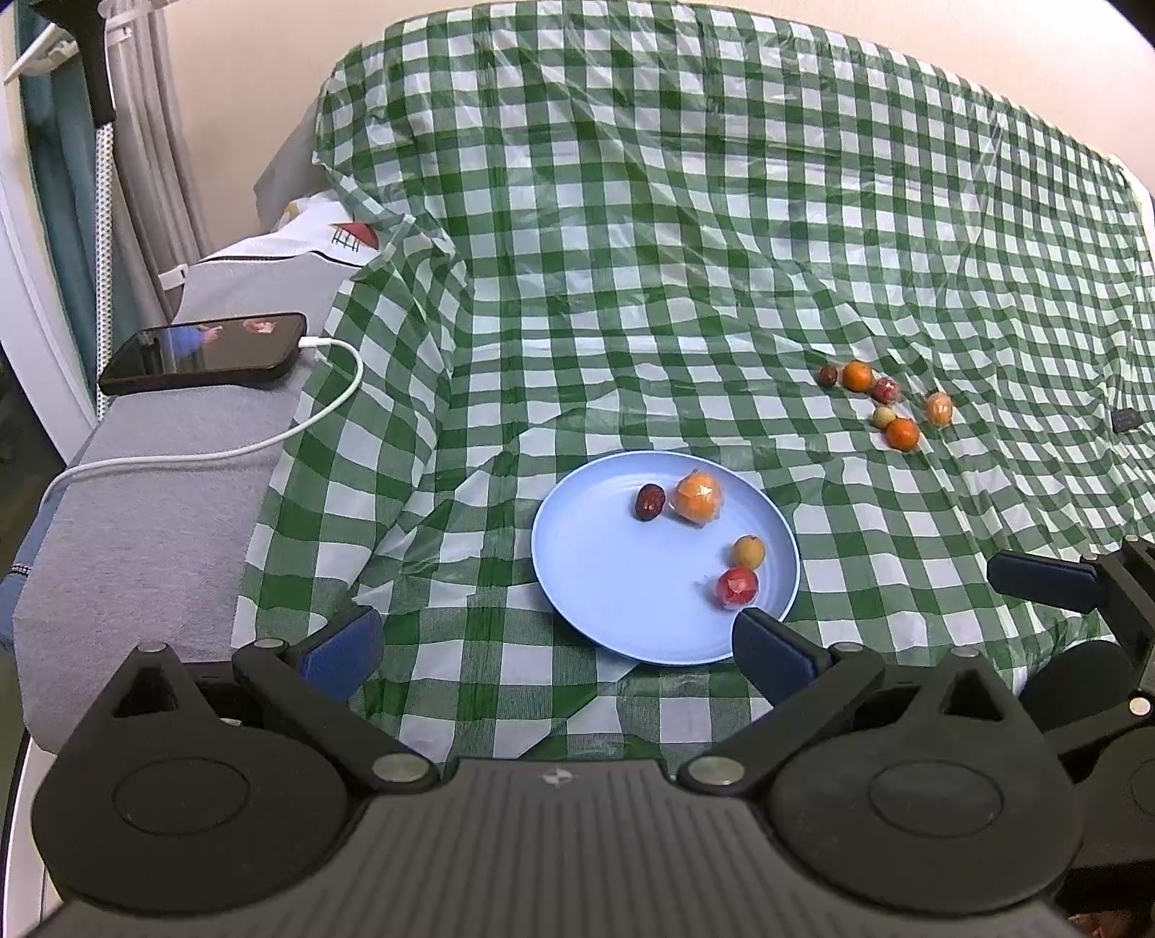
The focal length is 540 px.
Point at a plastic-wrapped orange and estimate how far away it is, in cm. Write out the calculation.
Pixel: (695, 499)
Edge pixels: (686, 519), (711, 475)
Span in pixels = sqrt((711 - 686)^2 + (519 - 475)^2) = 51 px
True span: about 4.0 cm
Depth = focal length * true span / span in pixels = 540 * 4.0 / 51 = 42.4 cm
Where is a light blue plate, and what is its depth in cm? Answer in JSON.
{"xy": [627, 581], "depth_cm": 38.3}
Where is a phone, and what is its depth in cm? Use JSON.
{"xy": [254, 350], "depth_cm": 31.3}
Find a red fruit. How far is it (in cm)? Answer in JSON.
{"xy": [735, 587], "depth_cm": 34.9}
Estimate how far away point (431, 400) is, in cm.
49.0
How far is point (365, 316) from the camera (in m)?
0.439
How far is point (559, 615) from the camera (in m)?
0.360
